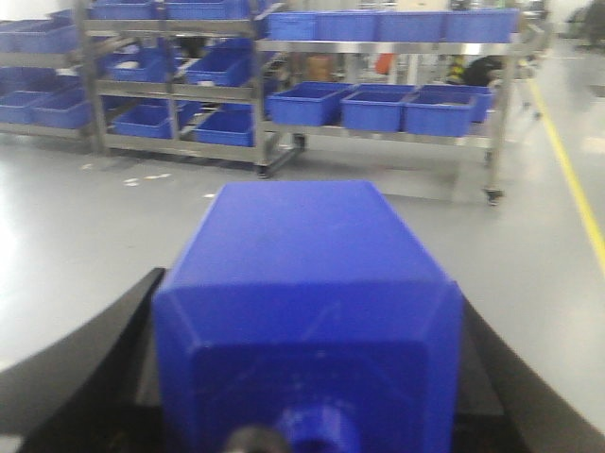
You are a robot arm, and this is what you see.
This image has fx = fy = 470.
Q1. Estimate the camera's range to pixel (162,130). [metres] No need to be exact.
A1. 3.37 m

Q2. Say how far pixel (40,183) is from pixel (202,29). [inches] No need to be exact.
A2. 58 in

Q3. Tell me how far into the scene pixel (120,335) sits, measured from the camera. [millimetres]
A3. 85 mm

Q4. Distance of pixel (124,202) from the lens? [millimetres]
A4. 2788 mm

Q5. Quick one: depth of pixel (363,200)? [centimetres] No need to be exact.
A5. 11 cm

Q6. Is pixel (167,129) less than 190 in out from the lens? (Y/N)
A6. Y

